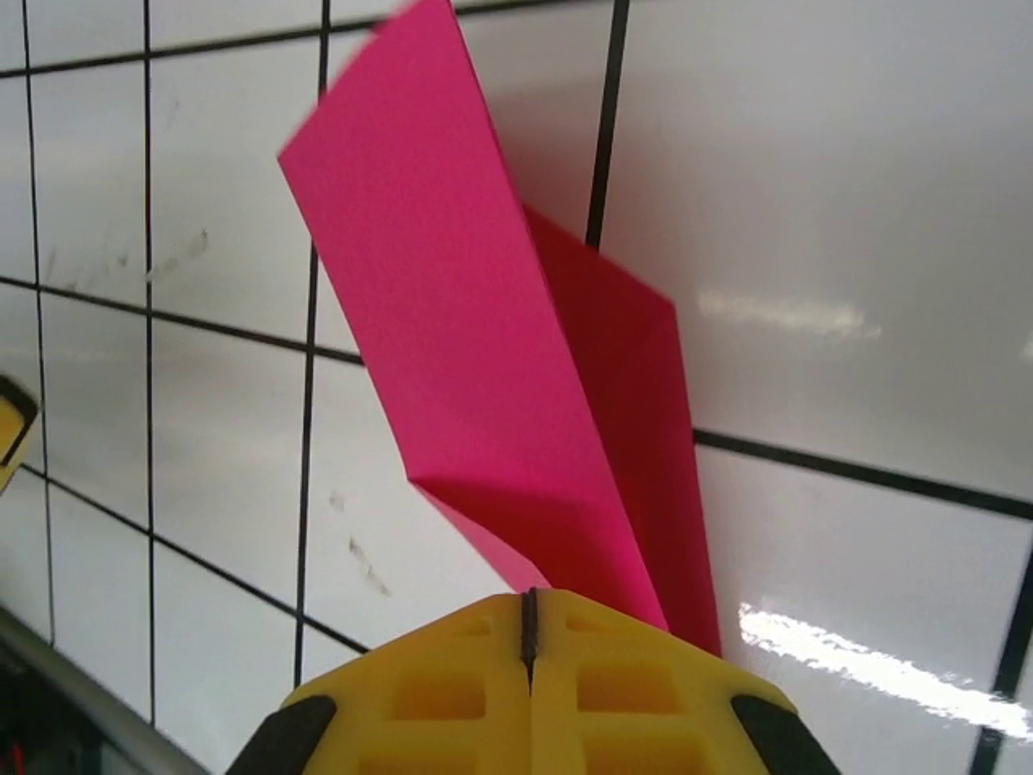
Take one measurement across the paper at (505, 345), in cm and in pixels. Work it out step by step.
True size ≈ 15.0 cm
Edge pixels: (323, 97), (717, 633)
Apparent size = √((717 − 323)² + (633 − 97)²) = 665 px
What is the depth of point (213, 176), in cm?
23.3
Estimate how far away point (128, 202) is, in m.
0.265
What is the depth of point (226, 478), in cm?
25.0
